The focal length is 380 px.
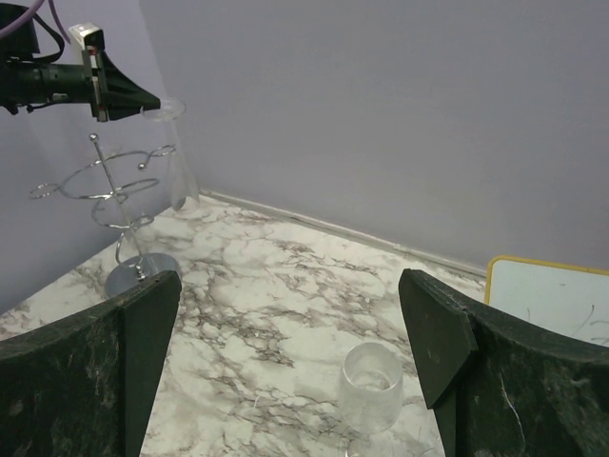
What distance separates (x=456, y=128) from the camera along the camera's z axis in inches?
24.35

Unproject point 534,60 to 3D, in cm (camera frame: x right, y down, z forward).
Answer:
(31.7, -23.6, 51.4)

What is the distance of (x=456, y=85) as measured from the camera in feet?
1.91

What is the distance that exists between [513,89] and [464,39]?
10.2 cm

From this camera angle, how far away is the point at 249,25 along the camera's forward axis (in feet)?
2.35

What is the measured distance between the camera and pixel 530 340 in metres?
0.08

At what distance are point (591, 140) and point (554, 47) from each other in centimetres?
14.3

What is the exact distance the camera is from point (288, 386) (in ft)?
1.79

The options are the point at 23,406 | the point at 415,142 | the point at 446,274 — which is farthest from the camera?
the point at 446,274

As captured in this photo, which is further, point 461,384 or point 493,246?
point 493,246

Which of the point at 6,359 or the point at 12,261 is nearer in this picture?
the point at 6,359

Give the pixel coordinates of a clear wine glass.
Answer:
(182, 182)

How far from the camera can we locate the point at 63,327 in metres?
0.09

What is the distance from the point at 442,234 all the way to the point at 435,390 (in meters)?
0.67

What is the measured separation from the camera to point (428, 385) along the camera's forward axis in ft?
0.39

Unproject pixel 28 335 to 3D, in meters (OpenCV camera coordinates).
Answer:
(-0.064, 0.024, 0.085)

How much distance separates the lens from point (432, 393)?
4.50 inches

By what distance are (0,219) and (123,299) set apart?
30.96 inches
